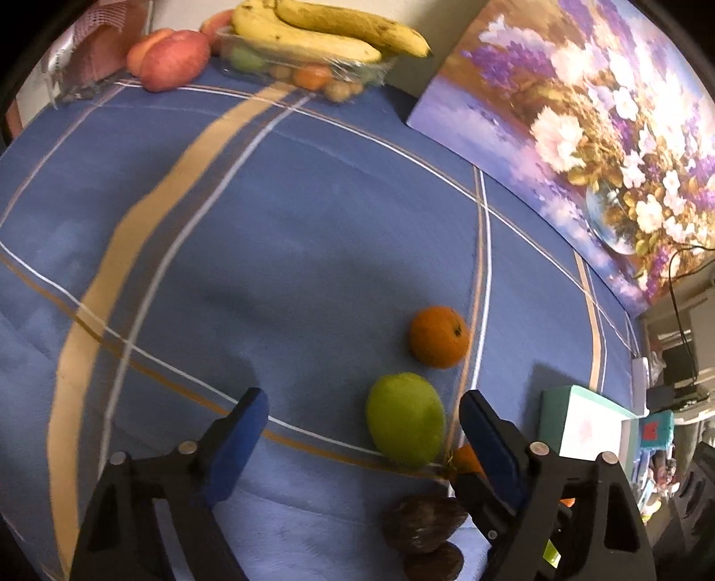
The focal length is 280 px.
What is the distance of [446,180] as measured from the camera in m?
0.221

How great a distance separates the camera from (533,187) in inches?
10.10

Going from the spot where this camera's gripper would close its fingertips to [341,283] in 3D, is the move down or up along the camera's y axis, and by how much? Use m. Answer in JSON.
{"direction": "up", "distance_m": 0.052}

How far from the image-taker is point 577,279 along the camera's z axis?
27.4 cm

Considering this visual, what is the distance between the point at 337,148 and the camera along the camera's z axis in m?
0.186

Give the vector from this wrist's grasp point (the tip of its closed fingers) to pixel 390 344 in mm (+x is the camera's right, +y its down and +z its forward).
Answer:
(16, -18, 23)

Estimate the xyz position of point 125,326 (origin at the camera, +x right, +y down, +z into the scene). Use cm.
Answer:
(-12.2, 0.6, 10.3)

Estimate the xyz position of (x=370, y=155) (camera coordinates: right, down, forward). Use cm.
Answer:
(0.7, -12.9, 19.6)

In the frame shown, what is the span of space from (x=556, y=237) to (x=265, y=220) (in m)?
0.347

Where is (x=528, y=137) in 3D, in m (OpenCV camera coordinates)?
(0.180, -0.191, 0.210)

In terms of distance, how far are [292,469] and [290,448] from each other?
0.037 feet

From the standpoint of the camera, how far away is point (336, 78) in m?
0.190

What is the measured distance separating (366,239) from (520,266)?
0.155 metres

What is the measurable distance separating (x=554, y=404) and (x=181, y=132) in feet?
1.211

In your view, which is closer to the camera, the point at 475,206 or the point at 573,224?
the point at 475,206

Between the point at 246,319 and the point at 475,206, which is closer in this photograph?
the point at 246,319

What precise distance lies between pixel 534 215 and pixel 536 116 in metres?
0.127

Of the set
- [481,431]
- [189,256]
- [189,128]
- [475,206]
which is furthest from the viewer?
[475,206]

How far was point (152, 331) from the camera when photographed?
10.9cm

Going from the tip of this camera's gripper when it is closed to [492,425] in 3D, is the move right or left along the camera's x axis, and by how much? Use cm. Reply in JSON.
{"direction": "right", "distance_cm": 4.7}

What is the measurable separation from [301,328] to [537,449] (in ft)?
0.390

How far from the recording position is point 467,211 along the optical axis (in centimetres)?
21.6

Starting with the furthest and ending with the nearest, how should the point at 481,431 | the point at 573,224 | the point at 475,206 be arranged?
the point at 573,224 > the point at 475,206 > the point at 481,431

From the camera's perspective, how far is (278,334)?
13.3cm

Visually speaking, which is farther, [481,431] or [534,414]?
[534,414]

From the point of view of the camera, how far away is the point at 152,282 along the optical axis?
11.4 centimetres

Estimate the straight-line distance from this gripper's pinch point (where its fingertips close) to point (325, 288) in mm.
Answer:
56
